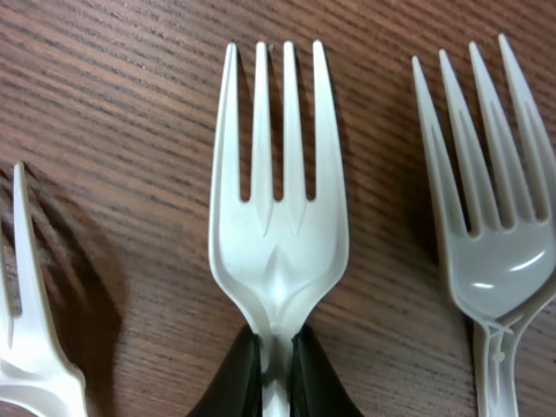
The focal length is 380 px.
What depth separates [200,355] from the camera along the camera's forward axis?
10.0 cm

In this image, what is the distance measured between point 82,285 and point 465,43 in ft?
0.349

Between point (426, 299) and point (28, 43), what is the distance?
110 millimetres

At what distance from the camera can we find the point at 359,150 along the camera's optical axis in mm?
87

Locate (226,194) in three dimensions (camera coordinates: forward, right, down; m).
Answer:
(0.081, -0.011, -0.003)

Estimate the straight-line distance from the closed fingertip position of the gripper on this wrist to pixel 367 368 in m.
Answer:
0.028

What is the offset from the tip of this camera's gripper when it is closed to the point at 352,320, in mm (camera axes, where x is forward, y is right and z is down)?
(3, 20, -5)

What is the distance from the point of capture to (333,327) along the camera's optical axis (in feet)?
0.323

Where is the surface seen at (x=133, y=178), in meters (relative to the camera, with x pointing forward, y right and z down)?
(0.088, -0.034, -0.007)

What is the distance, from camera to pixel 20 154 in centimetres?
8.6

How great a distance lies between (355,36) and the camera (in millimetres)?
80

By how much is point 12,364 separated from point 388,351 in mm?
90

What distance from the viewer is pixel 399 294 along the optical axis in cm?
9.6

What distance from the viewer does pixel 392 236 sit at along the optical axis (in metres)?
0.092

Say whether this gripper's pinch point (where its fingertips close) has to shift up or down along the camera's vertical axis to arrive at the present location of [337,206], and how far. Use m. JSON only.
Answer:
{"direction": "up", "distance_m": 0.034}

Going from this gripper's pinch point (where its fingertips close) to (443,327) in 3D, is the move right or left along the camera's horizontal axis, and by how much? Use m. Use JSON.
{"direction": "right", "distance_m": 0.044}

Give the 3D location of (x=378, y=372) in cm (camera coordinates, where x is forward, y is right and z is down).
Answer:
(10.2, 2.7, 4.5)

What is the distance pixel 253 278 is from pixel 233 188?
0.020 metres

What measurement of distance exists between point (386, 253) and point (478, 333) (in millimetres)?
31

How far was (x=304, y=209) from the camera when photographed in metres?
0.081

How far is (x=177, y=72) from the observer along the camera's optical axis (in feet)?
0.269
